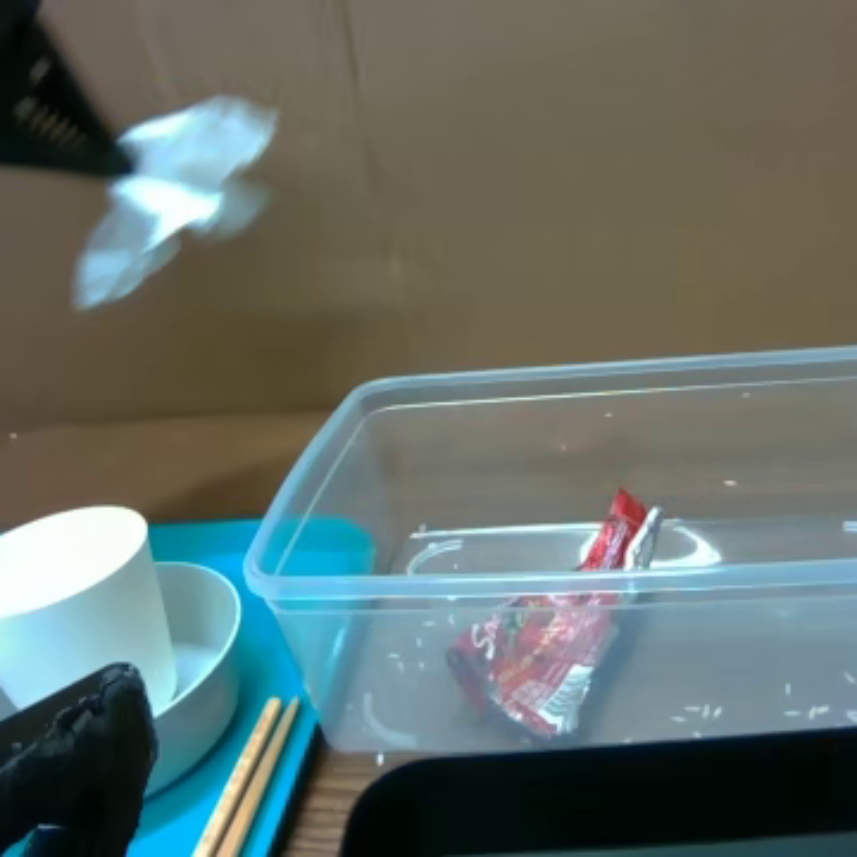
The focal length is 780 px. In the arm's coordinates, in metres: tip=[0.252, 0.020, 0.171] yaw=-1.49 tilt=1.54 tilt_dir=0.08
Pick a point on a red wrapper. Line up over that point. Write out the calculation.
Red wrapper: at (527, 655)
Going straight down, the gripper lands: below the image
Gap right in the image ≈ -0.010 m
Gap up in the image ≈ 0.151 m
Image right, in the arm's axes = (cos(yaw), sin(yaw)) = (cos(-1.49), sin(-1.49)) = (0.081, -0.997)
Image up, in the arm's axes = (-sin(yaw), cos(yaw)) = (0.997, 0.081)
Move = gap right × image right + gap up × image up = -0.010 × (0.081, -0.997) + 0.151 × (0.997, 0.081) = (0.150, 0.022) m
Goal = tip + move = (0.252, 0.020) + (0.150, 0.022) = (0.402, 0.042) m
Distance to move = √(0.150² + 0.022²) = 0.152 m
Already lined up (within 0.02 m)? 0.152 ≥ 0.02, so no
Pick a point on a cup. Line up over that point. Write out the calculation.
Cup: at (65, 617)
Going straight down, the gripper lands: below the image
Gap right in the image ≈ -0.181 m
Gap up in the image ≈ 0.156 m
Image right, in the arm's axes = (cos(yaw), sin(yaw)) = (cos(-1.49), sin(-1.49)) = (0.081, -0.997)
Image up, in the arm's axes = (-sin(yaw), cos(yaw)) = (0.997, 0.081)
Move = gap right × image right + gap up × image up = -0.181 × (0.081, -0.997) + 0.156 × (0.997, 0.081) = (0.141, 0.193) m
Goal = tip + move = (0.252, 0.020) + (0.141, 0.193) = (0.393, 0.213) m
Distance to move = √(0.141² + 0.193²) = 0.239 m
Already lined up (within 0.02 m)? 0.239 ≥ 0.02, so no
